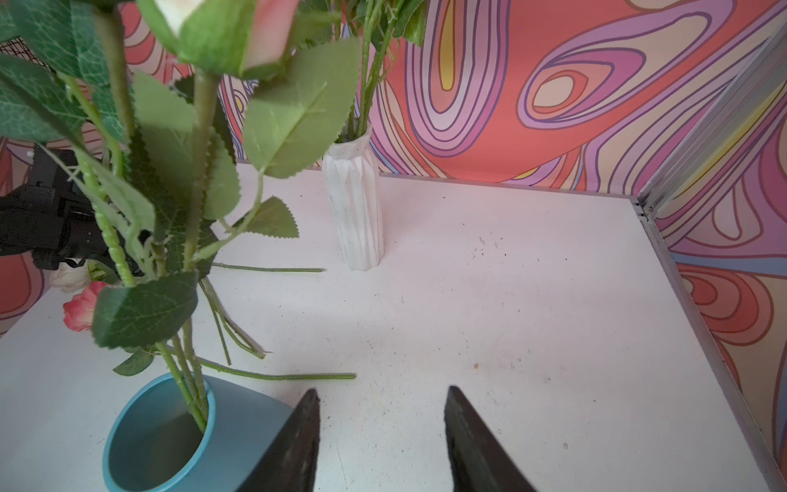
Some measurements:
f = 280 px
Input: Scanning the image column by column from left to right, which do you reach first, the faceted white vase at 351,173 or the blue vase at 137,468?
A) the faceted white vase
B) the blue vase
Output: B) the blue vase
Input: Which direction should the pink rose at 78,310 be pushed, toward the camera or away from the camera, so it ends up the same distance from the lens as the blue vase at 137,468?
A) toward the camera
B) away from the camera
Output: A) toward the camera
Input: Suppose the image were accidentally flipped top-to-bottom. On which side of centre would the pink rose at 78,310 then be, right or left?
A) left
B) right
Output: A) left
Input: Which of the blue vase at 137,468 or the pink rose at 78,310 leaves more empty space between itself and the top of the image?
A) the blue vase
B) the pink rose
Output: A) the blue vase
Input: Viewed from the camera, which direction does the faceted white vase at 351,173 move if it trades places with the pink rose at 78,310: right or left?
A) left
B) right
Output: A) left
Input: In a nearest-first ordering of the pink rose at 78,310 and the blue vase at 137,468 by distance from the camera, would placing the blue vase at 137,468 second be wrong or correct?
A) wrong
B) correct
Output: A) wrong
